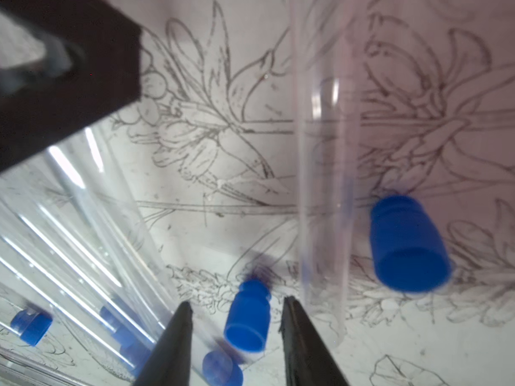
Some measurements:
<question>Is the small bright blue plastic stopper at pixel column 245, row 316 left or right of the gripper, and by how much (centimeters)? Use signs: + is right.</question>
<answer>+0.2</answer>
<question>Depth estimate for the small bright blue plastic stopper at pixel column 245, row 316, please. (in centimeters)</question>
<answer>9.6</answer>
